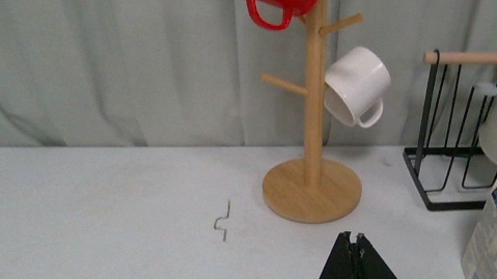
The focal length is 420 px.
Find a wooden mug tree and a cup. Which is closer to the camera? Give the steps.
Wooden mug tree: pixel (311, 189), depth: about 51.8 cm
Cup: pixel (358, 80), depth: about 45.8 cm
Compare the depths: 45.8 < 51.8
Closer to the camera: cup
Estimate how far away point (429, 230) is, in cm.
47.9
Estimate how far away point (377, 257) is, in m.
0.089
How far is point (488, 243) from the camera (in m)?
0.373
